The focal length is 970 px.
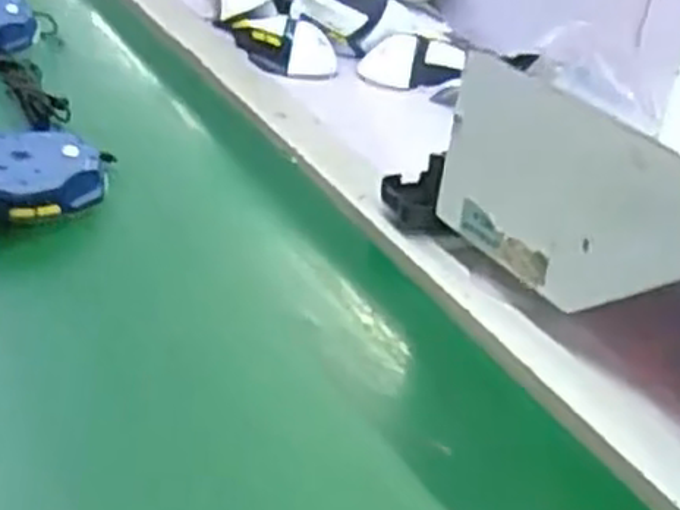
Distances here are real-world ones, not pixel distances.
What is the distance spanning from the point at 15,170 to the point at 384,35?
440mm

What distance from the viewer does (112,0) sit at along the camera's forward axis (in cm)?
113.9

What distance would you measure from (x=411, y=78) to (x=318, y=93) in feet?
0.294

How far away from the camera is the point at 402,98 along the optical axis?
928 millimetres

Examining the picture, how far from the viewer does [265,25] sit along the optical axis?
0.963 meters

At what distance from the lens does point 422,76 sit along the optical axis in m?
0.934

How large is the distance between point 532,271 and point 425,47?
397 mm

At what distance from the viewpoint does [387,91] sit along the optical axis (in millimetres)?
935

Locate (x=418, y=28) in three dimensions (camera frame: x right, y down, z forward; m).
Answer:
(0.077, -0.223, 0.965)

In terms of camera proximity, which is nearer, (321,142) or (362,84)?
(321,142)

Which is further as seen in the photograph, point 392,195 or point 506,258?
point 392,195

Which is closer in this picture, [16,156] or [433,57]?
[16,156]

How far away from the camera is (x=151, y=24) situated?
1.049m

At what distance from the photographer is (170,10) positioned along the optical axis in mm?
1130

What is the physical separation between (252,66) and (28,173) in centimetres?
34.8

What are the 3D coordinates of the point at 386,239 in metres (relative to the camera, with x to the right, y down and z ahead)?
(0.033, -0.011, 0.699)

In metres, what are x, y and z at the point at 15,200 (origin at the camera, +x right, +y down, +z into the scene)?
(-0.218, -0.037, 0.642)

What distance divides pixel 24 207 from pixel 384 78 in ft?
1.365

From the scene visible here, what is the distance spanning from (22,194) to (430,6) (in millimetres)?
550

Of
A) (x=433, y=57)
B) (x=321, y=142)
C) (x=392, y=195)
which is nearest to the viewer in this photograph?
(x=392, y=195)

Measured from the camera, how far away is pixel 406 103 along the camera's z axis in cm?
91.9

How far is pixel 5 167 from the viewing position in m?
0.648

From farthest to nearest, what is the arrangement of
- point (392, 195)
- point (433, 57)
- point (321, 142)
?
point (433, 57), point (321, 142), point (392, 195)
